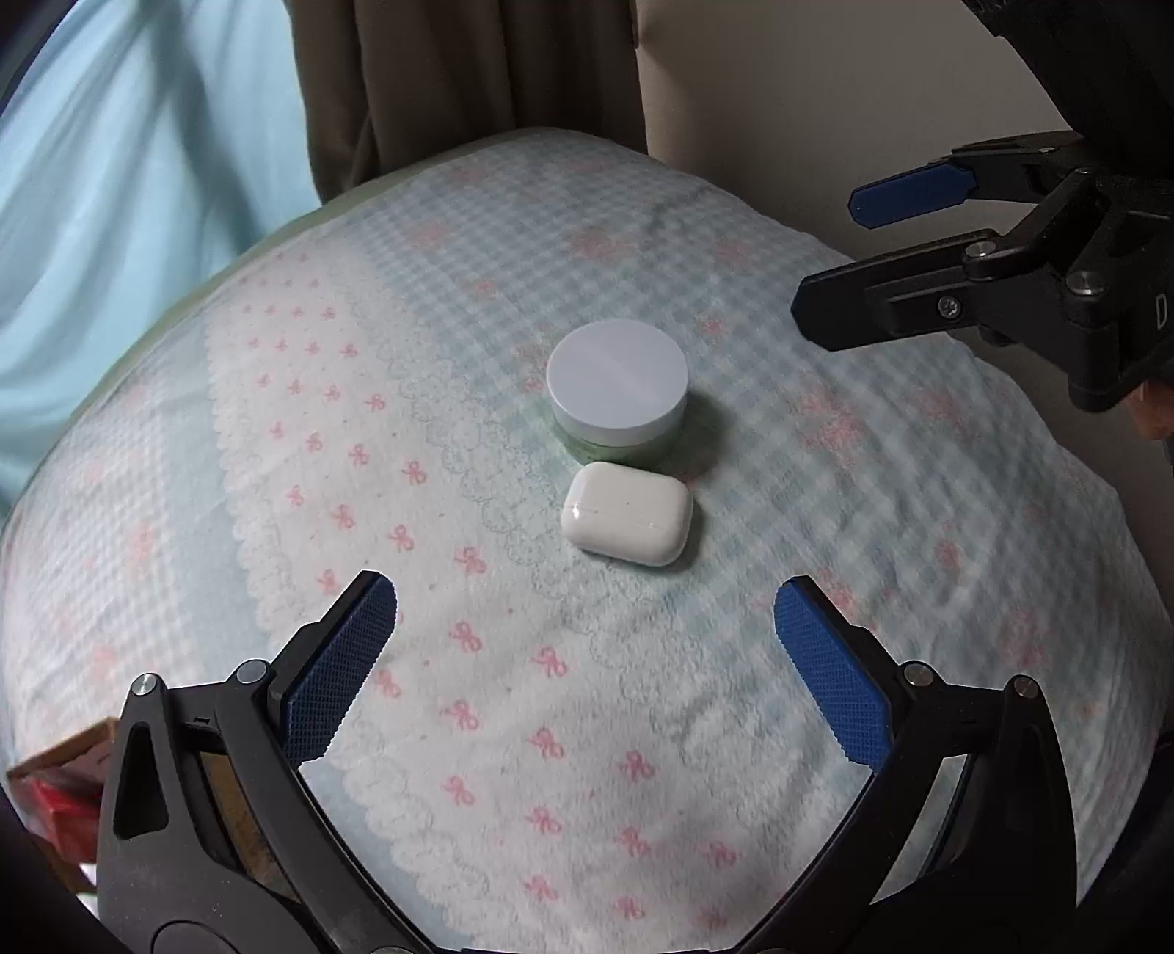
**Question:** Teleop here, how wide is the white rounded plastic earbud case so I can set the jaws?
1: 6 centimeters
2: 2 centimeters
3: 1 centimeter
4: 3 centimeters
**Answer:** 1

**Question:** Teleop here, how wide is the round jar so I can set the jaws?
1: 13 centimeters
2: 26 centimeters
3: 3 centimeters
4: 6 centimeters
**Answer:** 4

**Question:** depth of the white rounded plastic earbud case
1: 20 centimeters
2: 40 centimeters
**Answer:** 1

